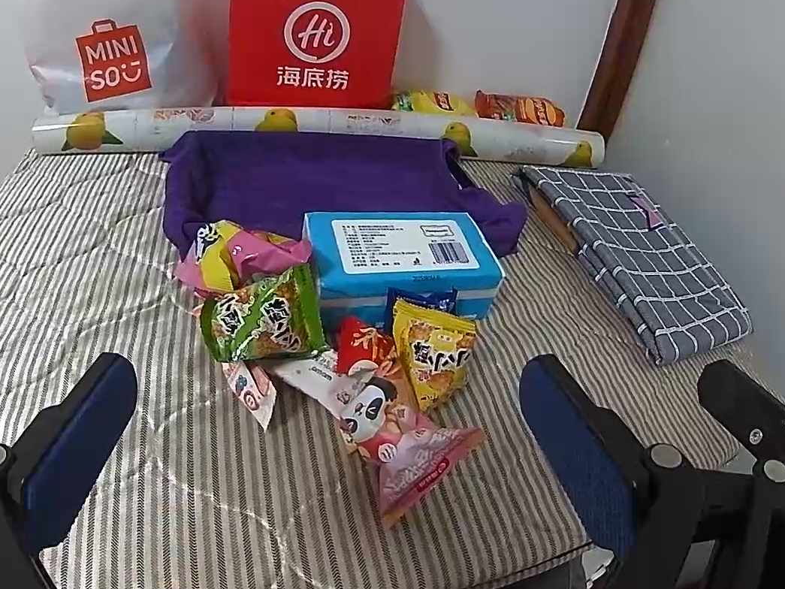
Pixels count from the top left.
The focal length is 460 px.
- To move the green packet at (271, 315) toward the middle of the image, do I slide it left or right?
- Right.
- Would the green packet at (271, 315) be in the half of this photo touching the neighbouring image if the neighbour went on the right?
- No.
